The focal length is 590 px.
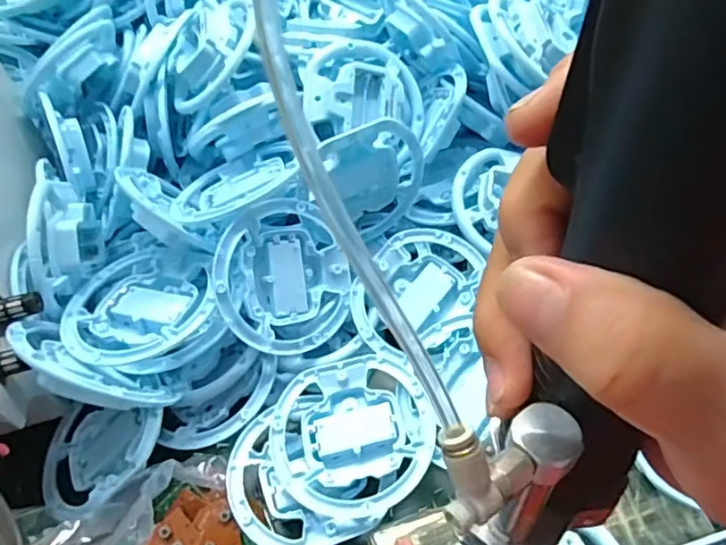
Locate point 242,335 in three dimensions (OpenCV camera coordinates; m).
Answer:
(-0.079, 0.042, 0.394)

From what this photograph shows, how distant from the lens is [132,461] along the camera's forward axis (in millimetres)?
376

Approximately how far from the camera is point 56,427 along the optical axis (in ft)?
1.43

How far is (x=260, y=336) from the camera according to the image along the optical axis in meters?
0.40

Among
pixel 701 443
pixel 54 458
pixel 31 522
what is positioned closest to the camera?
pixel 701 443

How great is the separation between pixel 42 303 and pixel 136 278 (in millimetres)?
61

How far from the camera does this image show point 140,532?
0.36 m

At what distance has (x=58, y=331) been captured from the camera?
397 mm

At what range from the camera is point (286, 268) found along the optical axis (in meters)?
0.42

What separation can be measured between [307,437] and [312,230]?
0.488 ft

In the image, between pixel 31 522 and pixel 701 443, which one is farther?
pixel 31 522

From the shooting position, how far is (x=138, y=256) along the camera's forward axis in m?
0.44

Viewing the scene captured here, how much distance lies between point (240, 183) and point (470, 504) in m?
0.36

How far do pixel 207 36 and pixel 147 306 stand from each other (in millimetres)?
204

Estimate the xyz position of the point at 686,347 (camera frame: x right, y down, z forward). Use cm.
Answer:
(5.4, 1.2, 9.4)

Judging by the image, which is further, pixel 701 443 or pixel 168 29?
pixel 168 29

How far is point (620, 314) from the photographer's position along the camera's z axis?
9.9 centimetres

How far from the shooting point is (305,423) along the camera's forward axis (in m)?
0.40

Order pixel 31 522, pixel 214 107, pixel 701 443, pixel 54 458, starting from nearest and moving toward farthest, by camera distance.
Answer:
pixel 701 443 → pixel 31 522 → pixel 54 458 → pixel 214 107

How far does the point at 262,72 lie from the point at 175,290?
0.742 feet

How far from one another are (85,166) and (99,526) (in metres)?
0.28

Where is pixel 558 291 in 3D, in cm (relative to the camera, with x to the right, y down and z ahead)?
(3.7, 0.4, 10.8)

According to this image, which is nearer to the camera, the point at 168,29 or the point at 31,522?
the point at 31,522
